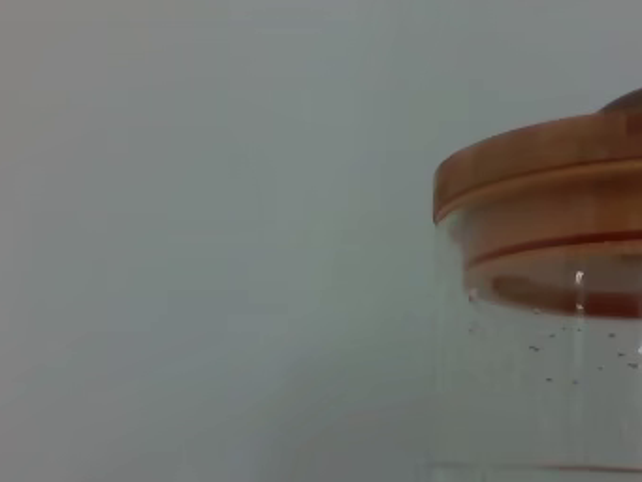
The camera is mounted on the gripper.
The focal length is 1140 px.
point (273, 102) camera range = 47 cm
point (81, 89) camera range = 47 cm
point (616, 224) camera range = 30 cm
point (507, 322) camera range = 35 cm
